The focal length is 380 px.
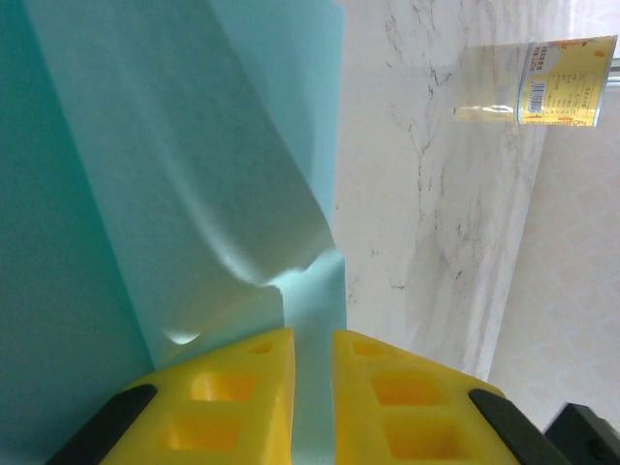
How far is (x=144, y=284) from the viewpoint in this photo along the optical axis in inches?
2.52

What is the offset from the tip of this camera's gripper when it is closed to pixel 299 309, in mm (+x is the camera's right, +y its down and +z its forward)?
(-3, -9, 3)

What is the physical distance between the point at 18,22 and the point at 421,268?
7.14 inches

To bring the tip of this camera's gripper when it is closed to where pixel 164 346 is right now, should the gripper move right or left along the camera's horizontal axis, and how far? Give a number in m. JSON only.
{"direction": "left", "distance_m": 0.028}

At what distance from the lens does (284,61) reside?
0.08 meters

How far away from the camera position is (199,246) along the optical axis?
0.07 m

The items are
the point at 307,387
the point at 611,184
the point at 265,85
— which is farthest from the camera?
the point at 611,184

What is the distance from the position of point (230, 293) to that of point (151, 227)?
0.02 m

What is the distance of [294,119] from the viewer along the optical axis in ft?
0.28

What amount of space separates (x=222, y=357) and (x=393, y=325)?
0.12 metres

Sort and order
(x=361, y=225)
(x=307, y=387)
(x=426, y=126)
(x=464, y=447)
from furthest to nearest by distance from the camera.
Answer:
(x=426, y=126), (x=361, y=225), (x=307, y=387), (x=464, y=447)

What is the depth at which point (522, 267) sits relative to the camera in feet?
2.15

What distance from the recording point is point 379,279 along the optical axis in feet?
0.49

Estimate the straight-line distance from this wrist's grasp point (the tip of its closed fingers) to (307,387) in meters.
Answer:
0.02

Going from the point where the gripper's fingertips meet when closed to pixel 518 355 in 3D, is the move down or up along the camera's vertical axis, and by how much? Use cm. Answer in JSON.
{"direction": "down", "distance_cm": 18.0}

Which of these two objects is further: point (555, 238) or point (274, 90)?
point (555, 238)

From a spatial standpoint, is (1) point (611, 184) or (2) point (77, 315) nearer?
(2) point (77, 315)

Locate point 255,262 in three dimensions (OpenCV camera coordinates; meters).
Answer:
(-0.012, 0.007, 0.083)

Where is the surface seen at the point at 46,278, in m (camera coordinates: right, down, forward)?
(-0.037, 0.007, 0.053)

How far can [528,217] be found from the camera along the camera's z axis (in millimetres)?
664

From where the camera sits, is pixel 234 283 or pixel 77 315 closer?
pixel 77 315

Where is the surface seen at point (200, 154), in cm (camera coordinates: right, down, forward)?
(-1.9, -1.4, 6.8)

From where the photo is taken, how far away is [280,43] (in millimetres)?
78

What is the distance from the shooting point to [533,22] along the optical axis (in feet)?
1.08

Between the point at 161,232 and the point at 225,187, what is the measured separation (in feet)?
0.05

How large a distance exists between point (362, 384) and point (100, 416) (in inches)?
1.63
